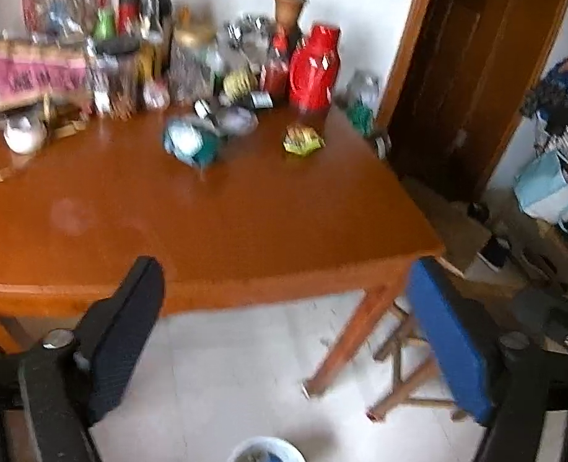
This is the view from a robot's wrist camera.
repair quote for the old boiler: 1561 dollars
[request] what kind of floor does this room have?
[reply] a pale, shiny tiled floor
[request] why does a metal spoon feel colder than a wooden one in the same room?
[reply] metal conducts heat away from your hand faster than wood does.
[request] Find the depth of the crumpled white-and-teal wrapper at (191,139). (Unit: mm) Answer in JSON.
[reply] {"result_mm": 553}
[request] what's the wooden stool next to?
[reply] a leg of the table
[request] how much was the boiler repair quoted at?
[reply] 1561 dollars
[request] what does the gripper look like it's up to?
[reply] it seems to be moving toward a cluttered table with its jaws open, maybe to pick something up.
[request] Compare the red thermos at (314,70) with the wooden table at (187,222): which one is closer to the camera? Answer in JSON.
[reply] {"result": "wooden table"}
